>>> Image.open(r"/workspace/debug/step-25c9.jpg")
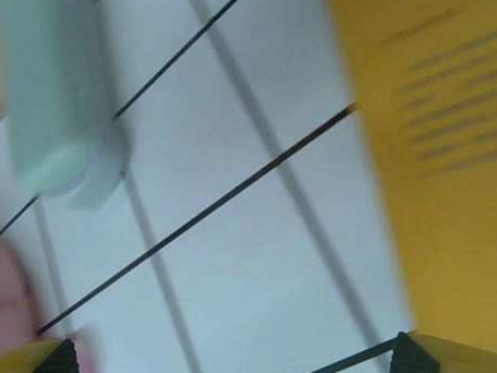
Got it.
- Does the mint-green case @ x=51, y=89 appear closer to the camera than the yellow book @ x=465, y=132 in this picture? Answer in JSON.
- {"value": false}
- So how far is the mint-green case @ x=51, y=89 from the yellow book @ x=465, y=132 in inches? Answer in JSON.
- {"value_in": 9}
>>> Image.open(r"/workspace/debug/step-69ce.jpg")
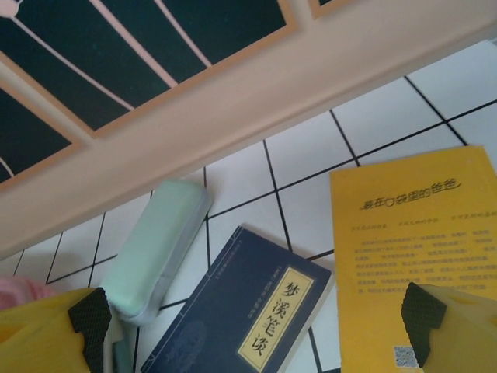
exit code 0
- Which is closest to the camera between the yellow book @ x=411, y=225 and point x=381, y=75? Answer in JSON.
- {"value": "yellow book @ x=411, y=225"}
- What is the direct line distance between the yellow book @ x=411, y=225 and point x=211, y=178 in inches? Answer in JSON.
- {"value_in": 11}
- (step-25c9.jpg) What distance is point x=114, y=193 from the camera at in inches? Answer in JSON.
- {"value_in": 11}
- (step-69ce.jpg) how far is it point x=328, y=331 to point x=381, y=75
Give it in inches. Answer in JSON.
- {"value_in": 13}
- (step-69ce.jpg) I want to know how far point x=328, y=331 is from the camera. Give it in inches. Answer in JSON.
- {"value_in": 10}
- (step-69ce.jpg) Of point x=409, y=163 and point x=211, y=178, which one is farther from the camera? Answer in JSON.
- {"value": "point x=211, y=178"}
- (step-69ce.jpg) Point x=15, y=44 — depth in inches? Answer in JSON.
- {"value_in": 14}
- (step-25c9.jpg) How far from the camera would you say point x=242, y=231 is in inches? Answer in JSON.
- {"value_in": 9}
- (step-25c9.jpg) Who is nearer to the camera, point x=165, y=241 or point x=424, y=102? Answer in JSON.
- {"value": "point x=424, y=102"}
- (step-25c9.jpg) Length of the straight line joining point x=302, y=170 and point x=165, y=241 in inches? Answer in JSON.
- {"value_in": 4}
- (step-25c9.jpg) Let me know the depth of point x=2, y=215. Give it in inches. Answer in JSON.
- {"value_in": 14}
